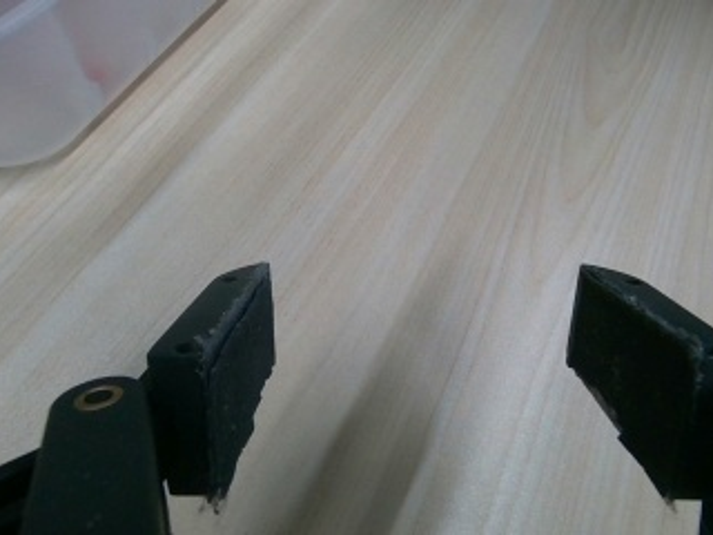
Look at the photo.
### How far is the point at x=226, y=424 from me, looking through this camera?
[1] 2.7 inches
[2] 4.9 inches
1

### Compute the depth difference, the point at x=159, y=277 minus the plastic tub located at x=7, y=79.
[1] 1.1 inches
[2] 1.7 inches
[3] 2.7 inches
1

### Compare the depth of the point at x=526, y=148 and the point at x=571, y=493. Which is farther?
[1] the point at x=571, y=493
[2] the point at x=526, y=148
2

### Please compute the straight-line distance between the point at x=571, y=493 and the plastic tub located at x=7, y=79.
[1] 13.3 inches
[2] 3.6 inches
[3] 6.9 inches
3

### How much deeper does the point at x=620, y=498 sit in the image than the point at x=228, y=449?
[1] 1.5 inches
[2] 4.5 inches
[3] 2.6 inches
3

### Let me know the depth of the point at x=116, y=235.
[1] 3.7 inches
[2] 5.6 inches
2

